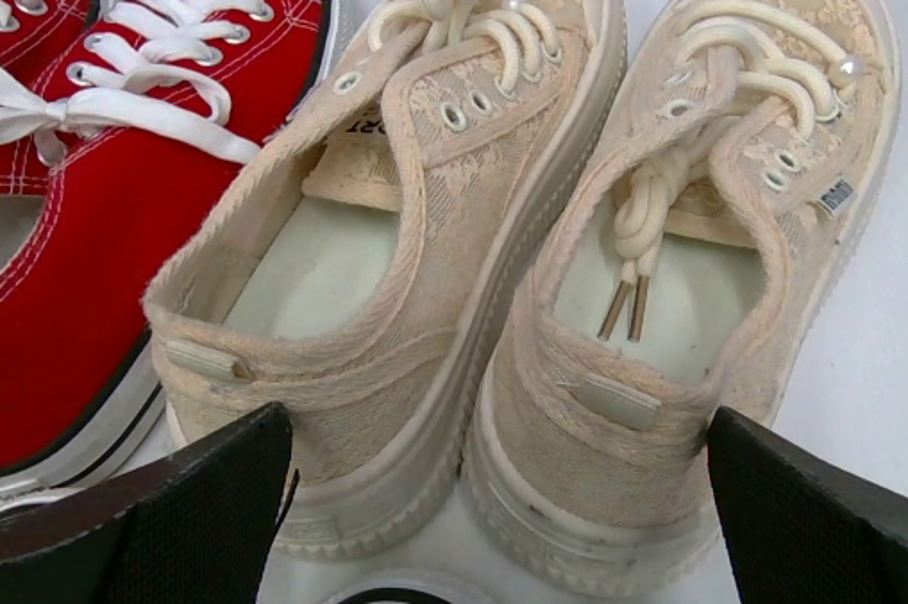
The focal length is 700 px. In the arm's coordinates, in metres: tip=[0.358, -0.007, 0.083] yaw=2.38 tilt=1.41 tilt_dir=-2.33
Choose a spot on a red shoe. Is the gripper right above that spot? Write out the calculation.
Red shoe: pixel (147, 113)
Going straight down, the gripper lands at: (500, 465)
Offset right in the image: about -0.105 m
Offset up in the image: about 0.103 m
Image right, in the arm's axes = (cos(yaw), sin(yaw)) = (cos(2.38), sin(2.38)) = (-0.724, 0.690)
Image up, in the arm's axes = (-sin(yaw), cos(yaw)) = (-0.690, -0.724)
Move = offset right * image right + offset up * image up = -0.105 * (-0.724, 0.690) + 0.103 * (-0.690, -0.724) = (0.005, -0.147) m
Goal = tip + move = (0.358, -0.007) + (0.005, -0.147) = (0.363, -0.154) m
Distance to move = sqrt(0.005^2 + (-0.147)^2) = 0.147 m
Lined up (within 0.02 m)? 0.147 >= 0.02, so no
